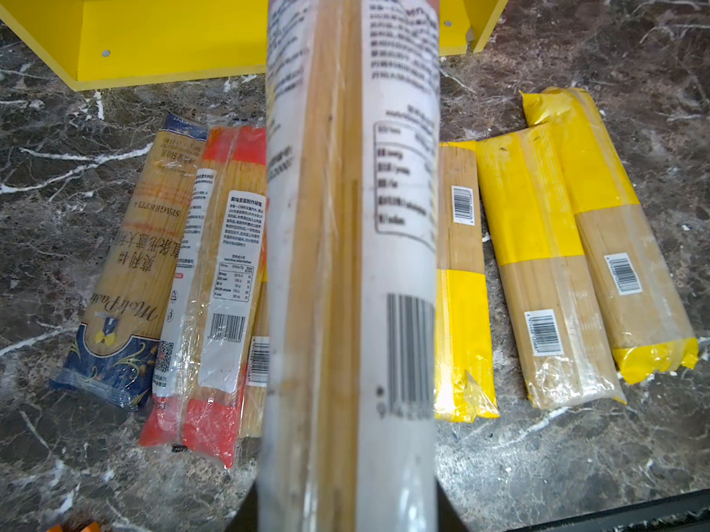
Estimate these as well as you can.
The camera is separated from the spot at pixel x=622, y=234 by 31.7 cm.
The camera is separated from the spot at pixel x=684, y=441 by 29.9 cm.
The camera is separated from the spot at pixel x=534, y=152 by 32.9 cm.
The camera is separated from the spot at pixel x=499, y=351 by 30.5 cm.
The camera is separated from the spot at pixel x=50, y=140 by 31.9 cm.
The camera is separated from the spot at pixel x=226, y=405 by 24.4 cm.
Relative to the camera, the spot at pixel x=410, y=107 sits at a depth of 7.5 cm.
